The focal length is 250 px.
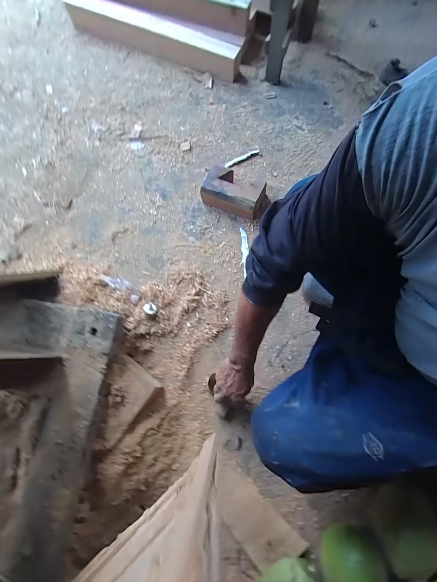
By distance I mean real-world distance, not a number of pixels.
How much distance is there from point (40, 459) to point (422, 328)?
73.0cm

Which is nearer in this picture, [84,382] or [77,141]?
[84,382]

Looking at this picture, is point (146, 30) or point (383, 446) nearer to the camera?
point (383, 446)

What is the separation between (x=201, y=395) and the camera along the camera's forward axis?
660mm

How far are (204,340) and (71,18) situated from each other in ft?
5.327

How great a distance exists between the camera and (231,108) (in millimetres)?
914

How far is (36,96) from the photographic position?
3.307 ft

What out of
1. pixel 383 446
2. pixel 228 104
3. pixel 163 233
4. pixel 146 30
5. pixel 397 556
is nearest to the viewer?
pixel 383 446

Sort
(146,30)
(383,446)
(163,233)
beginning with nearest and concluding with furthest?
(383,446) < (163,233) < (146,30)

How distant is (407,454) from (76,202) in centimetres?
102.0

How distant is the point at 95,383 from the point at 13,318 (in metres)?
0.272

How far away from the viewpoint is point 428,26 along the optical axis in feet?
3.286

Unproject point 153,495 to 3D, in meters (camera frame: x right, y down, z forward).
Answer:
(-0.154, 0.483, 0.599)

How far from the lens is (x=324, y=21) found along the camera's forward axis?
98.2cm

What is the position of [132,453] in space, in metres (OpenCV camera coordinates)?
(-0.196, 0.369, 0.578)

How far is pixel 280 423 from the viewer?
0.386m

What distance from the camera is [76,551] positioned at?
0.536 metres

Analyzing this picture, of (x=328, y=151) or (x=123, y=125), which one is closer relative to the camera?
(x=328, y=151)

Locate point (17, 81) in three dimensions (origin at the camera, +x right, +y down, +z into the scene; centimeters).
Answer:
(-81.6, -85.1, 102.9)

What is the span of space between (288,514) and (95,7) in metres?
1.876

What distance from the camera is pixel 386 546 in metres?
0.496

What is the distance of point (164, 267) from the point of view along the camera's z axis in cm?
76.8

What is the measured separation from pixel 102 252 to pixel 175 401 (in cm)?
49.9
